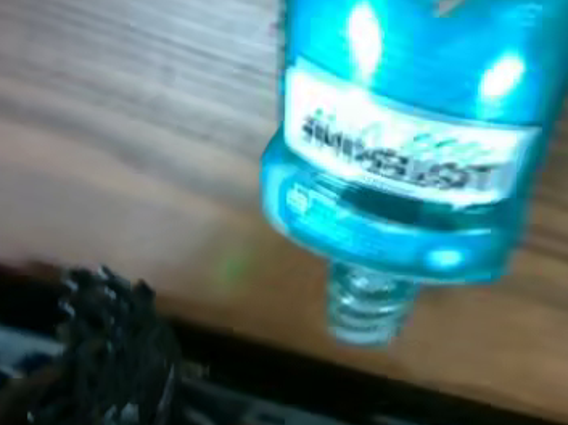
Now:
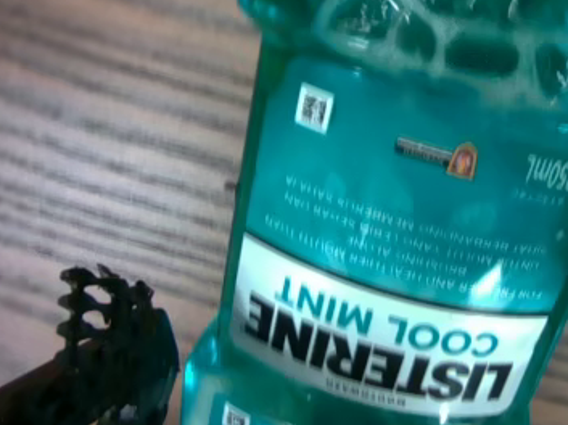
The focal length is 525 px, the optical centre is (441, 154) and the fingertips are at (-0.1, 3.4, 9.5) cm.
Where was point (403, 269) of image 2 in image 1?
[409, 88]
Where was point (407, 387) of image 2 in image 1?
[417, 178]
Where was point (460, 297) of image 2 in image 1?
[460, 109]
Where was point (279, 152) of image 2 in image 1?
out of view
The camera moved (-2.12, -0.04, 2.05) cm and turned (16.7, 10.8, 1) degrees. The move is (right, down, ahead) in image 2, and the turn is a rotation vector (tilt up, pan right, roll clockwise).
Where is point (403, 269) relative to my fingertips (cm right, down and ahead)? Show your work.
Same point in image 1: (409, 88)
Lens distortion: small
Without the rotation = (409, 88) rotated by (-16.7, -10.8, -1) degrees = (306, 244)
Shift in x = 306 − 403 = -97 px
Pixels from centre = 306 − 441 = -135 px
Depth = (focal length × move right − pixels from centre × move ahead) / shift = (525 × (-2.12) − (-135) × 2.05) / (-97) = (-1113 − (-276.75)) / (-97) = -836.25 / (-97) = 8.6 cm
Right of the camera = (x − centre x) × depth / focal length = (403 − 441) × 8.6 / 525 = -0.6 cm
Down from the camera = (y − centre y) × depth / focal length = (269 − 154) × 8.6 / 525 = 1.9 cm
From the fingertips = (right, down, depth) − fingertips = (-0.6, 1.9, 8.6) − (-0.1, 3.4, 9.5) = (-0.5, -1.5, -0.9) cm
Between the fingers? maybe
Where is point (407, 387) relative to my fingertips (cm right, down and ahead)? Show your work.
Same point in image 1: (417, 178)
Lens distortion: small
Without the rotation = (417, 178) rotated by (-16.7, -10.8, -1) degrees = (312, 343)
Shift in x = 312 − 407 = -95 px
Pixels from centre = 312 − 441 = -129 px
Depth = (focal length × move right − pixels from centre × move ahead) / shift = (525 × (-2.12) − (-129) × 2.05) / (-95) = (-1113 − (-264.45)) / (-95) = -848.55 / (-95) = 8.9 cm
Right of the camera = (x − centre x) × depth / focal length = (407 − 441) × 8.9 / 525 = -0.6 cm
Down from the camera = (y − centre y) × depth / focal length = (387 − 154) × 8.9 / 525 = 3.9 cm
From the fingertips = (right, down, depth) − fingertips = (-0.6, 3.9, 8.9) − (-0.1, 3.4, 9.5) = (-0.5, 0.5, -0.6) cm
Between the fingers? yes
